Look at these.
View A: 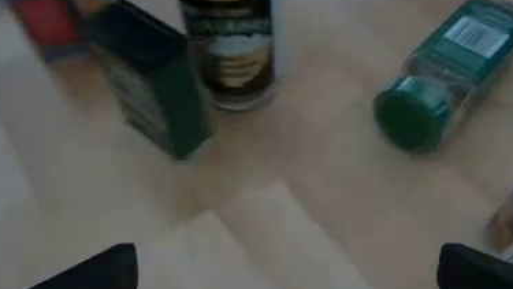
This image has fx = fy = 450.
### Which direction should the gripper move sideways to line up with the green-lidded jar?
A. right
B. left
A.

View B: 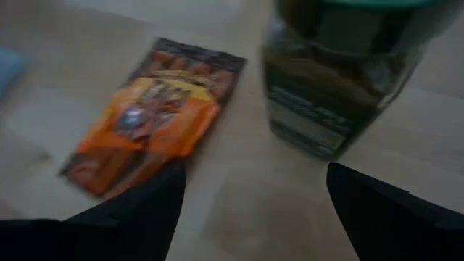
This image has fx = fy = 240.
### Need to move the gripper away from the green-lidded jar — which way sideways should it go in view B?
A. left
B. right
A.

